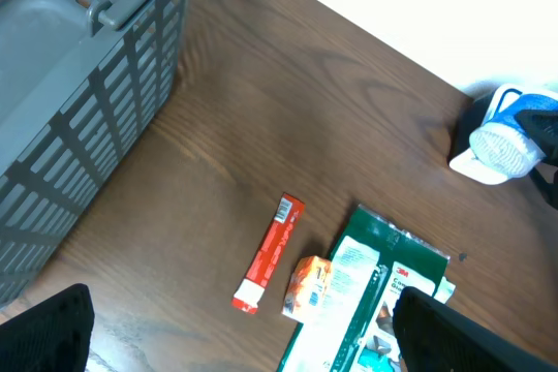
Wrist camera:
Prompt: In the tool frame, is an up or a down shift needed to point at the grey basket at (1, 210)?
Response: down

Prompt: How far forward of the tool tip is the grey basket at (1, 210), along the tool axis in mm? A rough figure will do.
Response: 108 millimeters

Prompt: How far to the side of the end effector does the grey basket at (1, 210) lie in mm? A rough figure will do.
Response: left by 152 millimeters

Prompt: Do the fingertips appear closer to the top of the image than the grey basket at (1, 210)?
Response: no

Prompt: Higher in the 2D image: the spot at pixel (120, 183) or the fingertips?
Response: the spot at pixel (120, 183)

